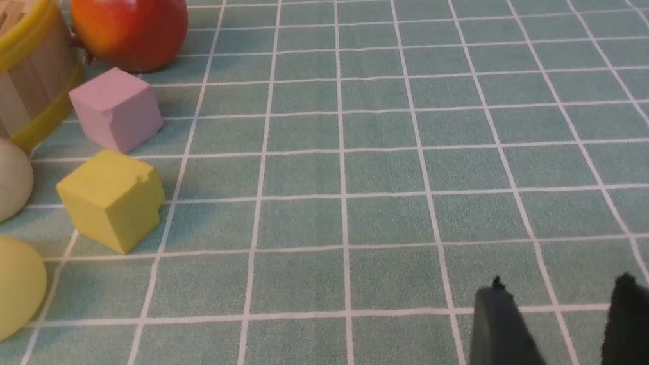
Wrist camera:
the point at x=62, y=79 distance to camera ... 0.38 meters
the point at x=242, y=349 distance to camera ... 0.25 meters
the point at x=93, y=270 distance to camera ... 0.29 meters
